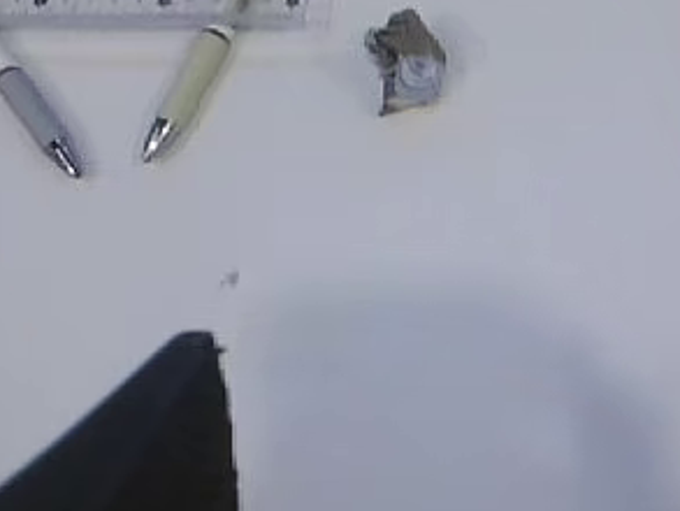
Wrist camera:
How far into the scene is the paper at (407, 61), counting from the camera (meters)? Looks like 0.390 meters.
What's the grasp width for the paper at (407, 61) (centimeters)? Around 2.6 centimeters, I'd say.
